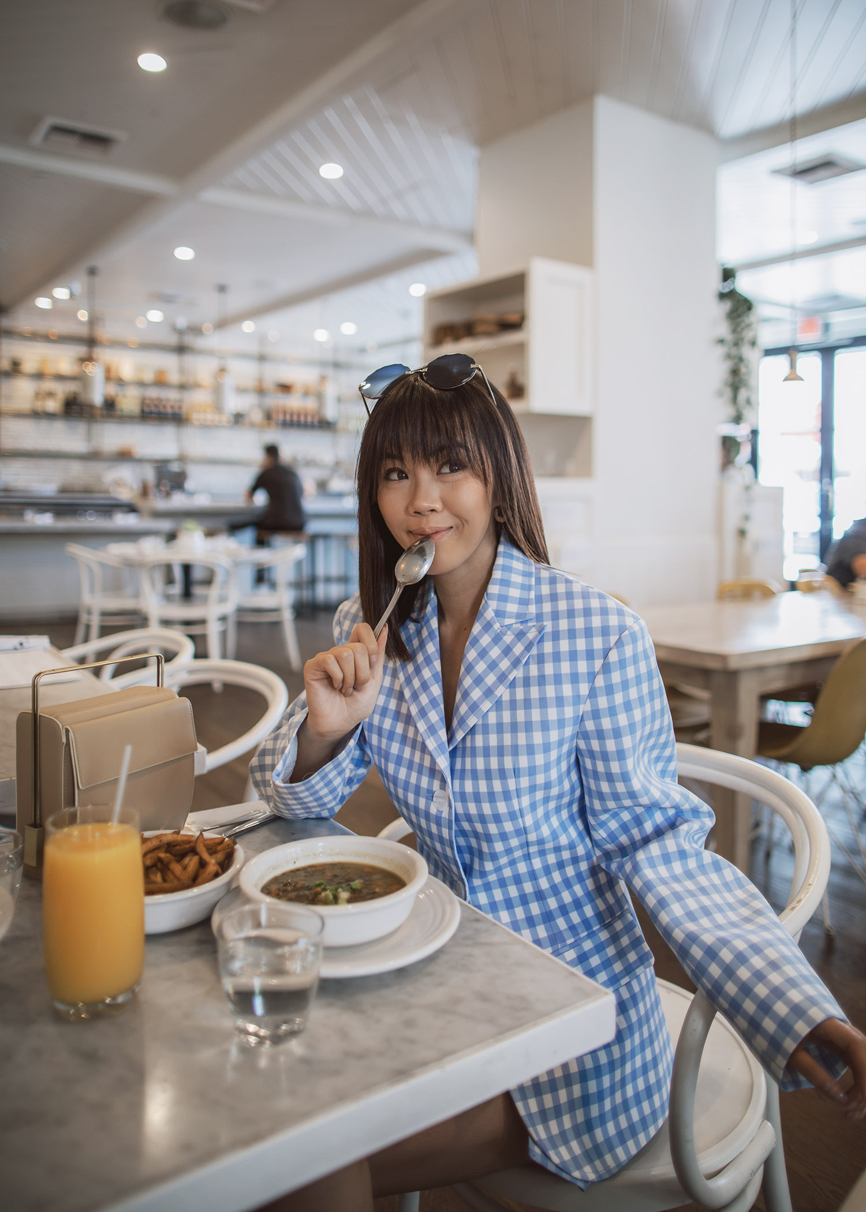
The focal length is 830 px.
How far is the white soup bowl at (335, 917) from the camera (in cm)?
81.3
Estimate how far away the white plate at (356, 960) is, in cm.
73.3
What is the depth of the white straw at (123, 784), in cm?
65.7
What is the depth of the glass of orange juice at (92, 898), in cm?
66.2
